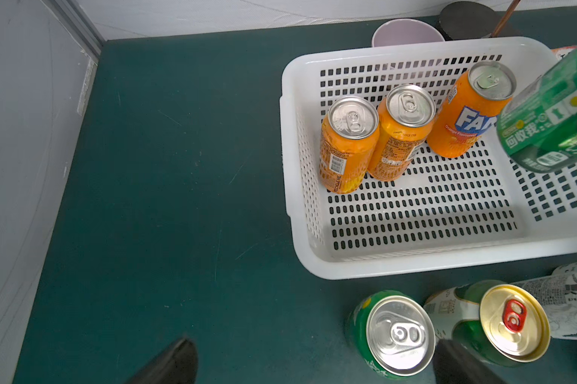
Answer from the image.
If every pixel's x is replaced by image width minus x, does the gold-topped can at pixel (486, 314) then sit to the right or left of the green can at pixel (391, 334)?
Left
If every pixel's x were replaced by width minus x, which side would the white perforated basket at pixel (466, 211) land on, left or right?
Left
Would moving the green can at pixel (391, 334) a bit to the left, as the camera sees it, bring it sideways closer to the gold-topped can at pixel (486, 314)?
No
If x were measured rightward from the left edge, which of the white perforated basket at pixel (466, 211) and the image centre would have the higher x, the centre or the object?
The object
